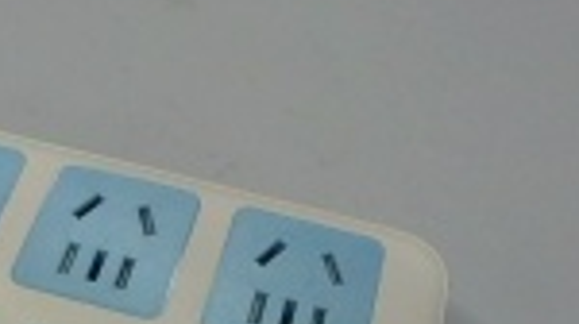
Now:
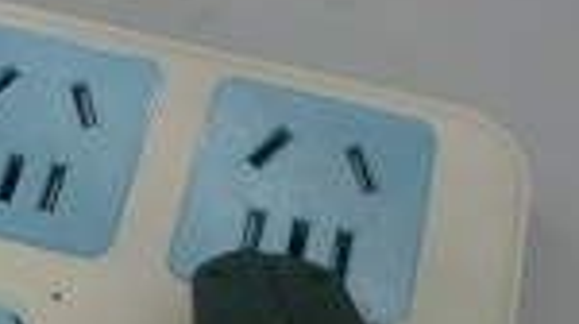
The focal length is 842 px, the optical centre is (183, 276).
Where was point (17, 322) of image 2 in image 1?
out of view
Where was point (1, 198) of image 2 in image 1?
[90, 278]
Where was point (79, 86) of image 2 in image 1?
[143, 209]
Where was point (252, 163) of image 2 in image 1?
[259, 263]
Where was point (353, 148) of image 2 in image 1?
[327, 255]
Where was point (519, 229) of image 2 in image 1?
[439, 313]
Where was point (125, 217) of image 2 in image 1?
[172, 294]
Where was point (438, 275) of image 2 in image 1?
out of view
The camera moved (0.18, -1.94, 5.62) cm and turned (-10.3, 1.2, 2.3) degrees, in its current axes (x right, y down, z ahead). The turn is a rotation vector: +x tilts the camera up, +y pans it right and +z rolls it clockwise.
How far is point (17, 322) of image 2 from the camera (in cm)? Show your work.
Same point in image 1: out of view, so can't triangulate
Estimated depth: about 11.3 cm
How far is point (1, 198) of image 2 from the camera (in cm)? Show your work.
Same point in image 1: (90, 278)
Lens distortion: small
Without the rotation = (90, 278) rotated by (10.3, -1.2, -2.3) degrees = (68, 129)
Disparity in y = 129 - 198 = -69 px
Pixels from centre = 129 - 276 = -147 px
Depth = (focal length * move down - pixels from centre * move ahead) / disparity = (842 * (-1.94) - (-147) * 5.62) / (-69) = (-1633.48 - (-826.14)) / (-69) = -807.34 / (-69) = 11.7 cm
